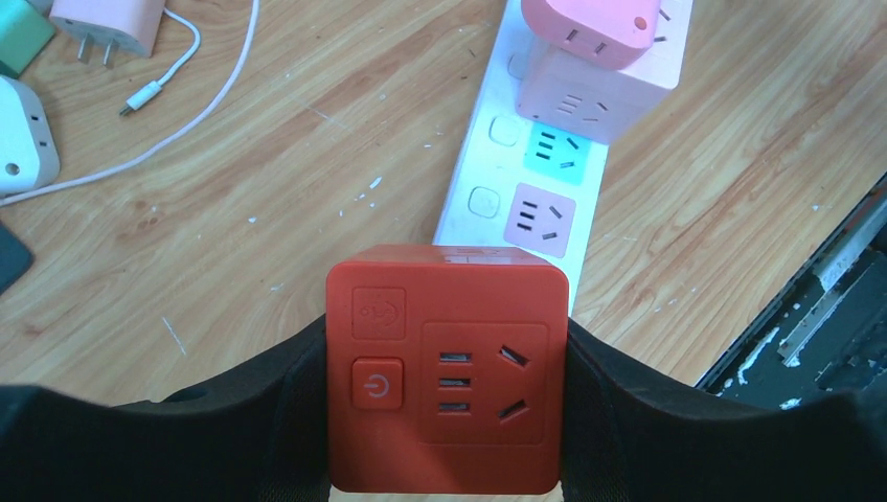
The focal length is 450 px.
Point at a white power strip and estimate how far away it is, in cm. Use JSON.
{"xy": [525, 185], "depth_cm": 23.9}
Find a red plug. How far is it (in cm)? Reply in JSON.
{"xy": [448, 314], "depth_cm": 10.9}
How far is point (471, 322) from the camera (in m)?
0.109
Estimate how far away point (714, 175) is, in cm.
29.2
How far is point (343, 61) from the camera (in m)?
0.271
